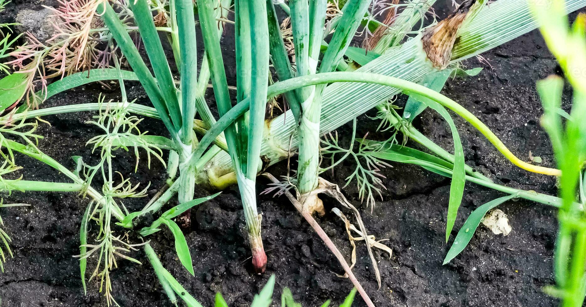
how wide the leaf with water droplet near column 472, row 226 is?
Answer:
0.008 m
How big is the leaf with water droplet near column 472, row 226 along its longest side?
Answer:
0.065 m
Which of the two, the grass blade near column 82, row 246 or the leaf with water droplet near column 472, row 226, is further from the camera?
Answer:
The leaf with water droplet
